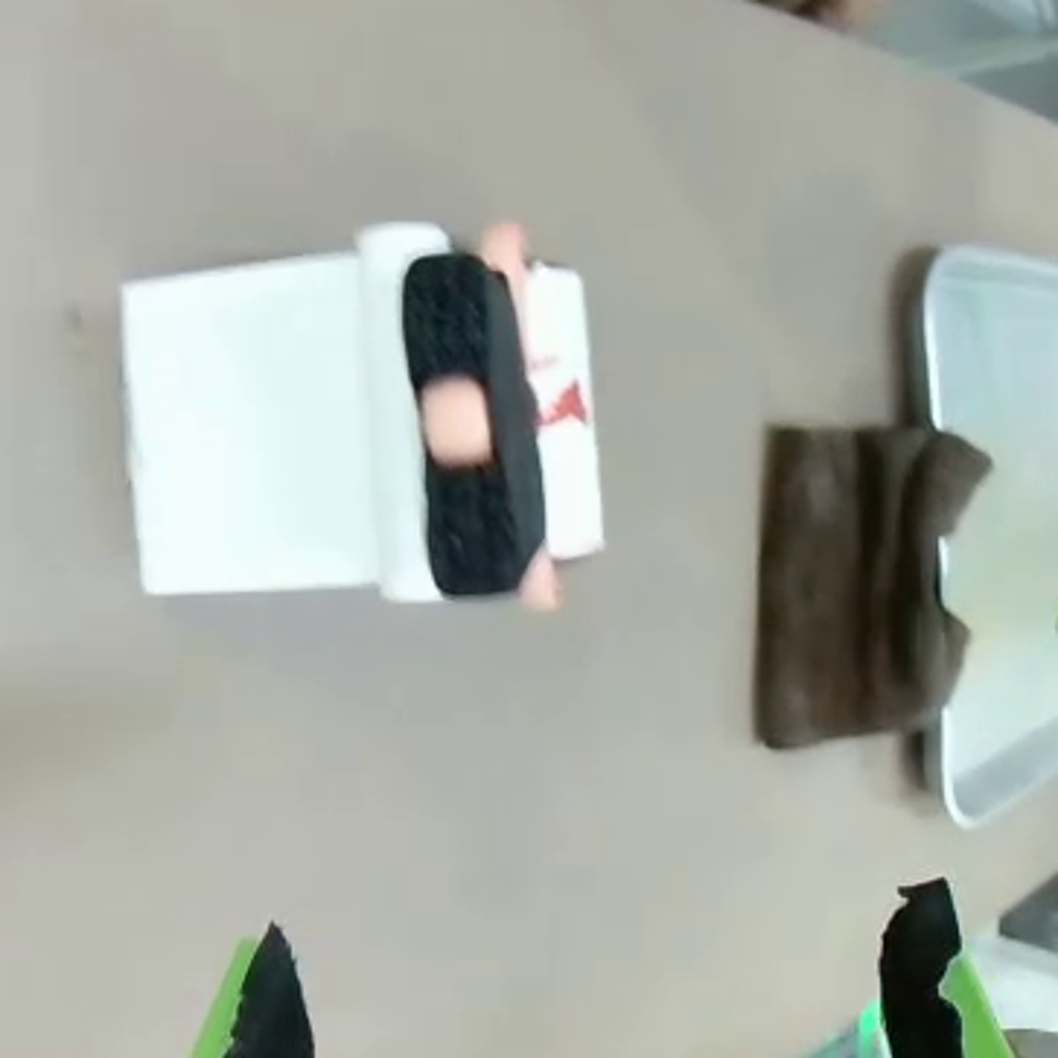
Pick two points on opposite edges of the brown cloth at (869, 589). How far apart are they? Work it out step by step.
Real span ≈ 16.1 cm
Edges: (861, 732), (880, 430)
Apparent span = √((880 - 861)² + (732 - 430)²) = 303 px
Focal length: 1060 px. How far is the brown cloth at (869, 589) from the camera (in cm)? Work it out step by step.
Depth = focal length × real span / apparent span = 1060 × 16.1 / 303 = 56.3 cm
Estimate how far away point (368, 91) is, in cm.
37.0
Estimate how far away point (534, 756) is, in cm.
44.1
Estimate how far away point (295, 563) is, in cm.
32.4
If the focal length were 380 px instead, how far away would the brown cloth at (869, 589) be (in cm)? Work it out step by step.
Depth = focal length × real span / apparent span = 380 × 16.1 / 303 = 20.2 cm
